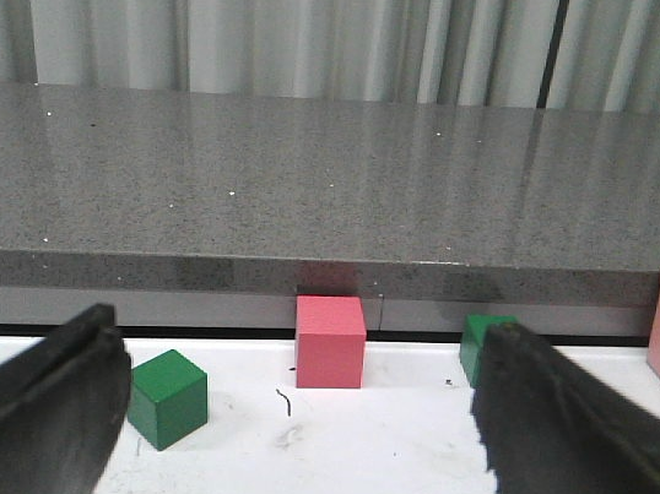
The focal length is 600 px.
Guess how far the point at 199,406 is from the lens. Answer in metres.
about 0.488 metres
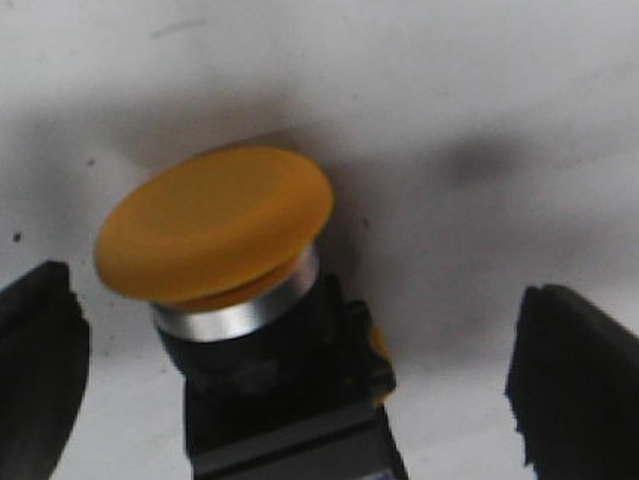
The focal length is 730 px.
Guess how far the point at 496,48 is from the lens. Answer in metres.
about 0.128 metres
